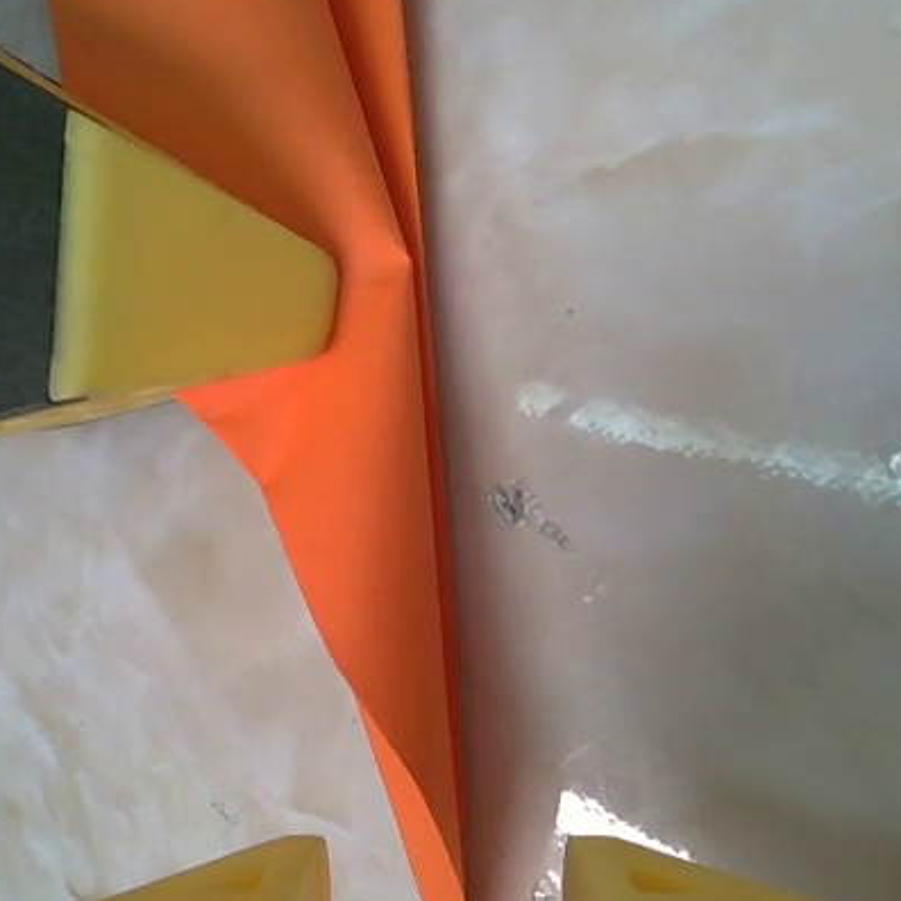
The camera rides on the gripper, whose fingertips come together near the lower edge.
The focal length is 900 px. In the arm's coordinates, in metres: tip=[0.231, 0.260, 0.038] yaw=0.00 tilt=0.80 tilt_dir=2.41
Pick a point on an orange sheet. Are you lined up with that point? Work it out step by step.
Orange sheet: pixel (273, 89)
Going straight down, the gripper lands at: (592, 815)
Offset right in the picture ≈ -0.035 m
Offset up in the picture ≈ 0.100 m
Picture right, in the arm's axes = (cos(yaw), sin(yaw)) = (cos(0.00), sin(0.00)) = (1.000, 0.000)
Picture up, in the arm's axes = (-sin(yaw), cos(yaw)) = (0.000, 1.000)
Move = offset right × picture right + offset up × picture up = -0.035 × (1.000, 0.000) + 0.100 × (0.000, 1.000) = (-0.035, 0.100) m
Goal = tip + move = (0.231, 0.260) + (-0.035, 0.100) = (0.196, 0.360) m
Length of the move = √((-0.035)² + 0.100²) = 0.106 m
Lined up (within 0.02 m)? 0.106 ≥ 0.02, so no
